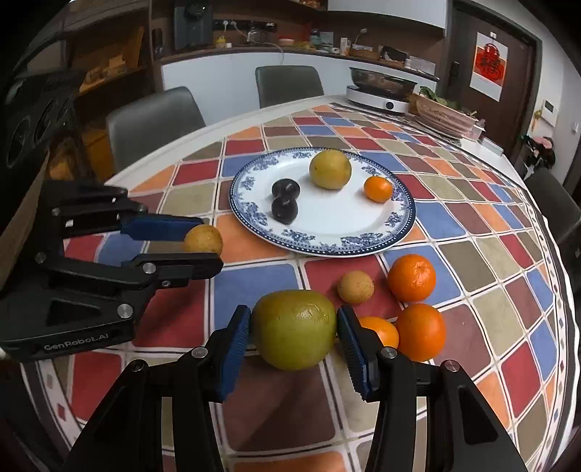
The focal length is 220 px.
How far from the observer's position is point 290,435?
0.340 ft

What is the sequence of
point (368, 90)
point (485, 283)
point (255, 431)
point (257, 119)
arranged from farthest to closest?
point (368, 90) → point (257, 119) → point (485, 283) → point (255, 431)

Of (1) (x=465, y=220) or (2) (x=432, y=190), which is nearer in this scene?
(1) (x=465, y=220)

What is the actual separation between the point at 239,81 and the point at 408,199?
1147 millimetres

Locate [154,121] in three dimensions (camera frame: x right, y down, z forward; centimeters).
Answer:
(-51.2, -47.2, 60.4)

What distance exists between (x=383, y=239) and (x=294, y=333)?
13.8 centimetres

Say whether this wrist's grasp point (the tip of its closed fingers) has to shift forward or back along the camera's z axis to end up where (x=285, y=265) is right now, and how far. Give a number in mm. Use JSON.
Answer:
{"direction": "forward", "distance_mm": 63}

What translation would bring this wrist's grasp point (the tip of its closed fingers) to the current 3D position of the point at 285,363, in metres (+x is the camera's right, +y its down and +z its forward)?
(-0.005, 0.021, -0.025)

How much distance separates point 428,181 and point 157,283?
0.384m

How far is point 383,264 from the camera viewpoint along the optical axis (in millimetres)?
194

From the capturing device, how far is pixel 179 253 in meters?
0.110

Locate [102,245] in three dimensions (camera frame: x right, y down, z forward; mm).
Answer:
(-233, -6, 199)

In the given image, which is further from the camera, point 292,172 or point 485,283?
point 292,172

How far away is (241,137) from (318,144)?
0.501ft

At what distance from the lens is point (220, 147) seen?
1.184 ft

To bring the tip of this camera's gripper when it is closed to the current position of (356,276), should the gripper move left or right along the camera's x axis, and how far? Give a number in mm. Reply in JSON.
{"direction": "right", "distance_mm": 45}

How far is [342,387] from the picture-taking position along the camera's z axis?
126mm

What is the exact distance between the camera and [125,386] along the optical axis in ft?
0.166

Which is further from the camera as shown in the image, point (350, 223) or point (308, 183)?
point (308, 183)

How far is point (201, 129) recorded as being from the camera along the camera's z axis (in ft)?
1.450

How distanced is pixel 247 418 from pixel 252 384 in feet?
0.080

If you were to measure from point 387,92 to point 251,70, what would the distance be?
78.5 centimetres

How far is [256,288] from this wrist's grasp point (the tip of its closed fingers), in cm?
5.6

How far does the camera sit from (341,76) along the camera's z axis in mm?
1548

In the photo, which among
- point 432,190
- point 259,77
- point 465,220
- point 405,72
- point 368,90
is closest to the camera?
point 465,220

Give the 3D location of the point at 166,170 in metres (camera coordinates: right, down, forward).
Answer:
(-0.212, -0.134, 0.313)

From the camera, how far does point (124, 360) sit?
0.123 meters
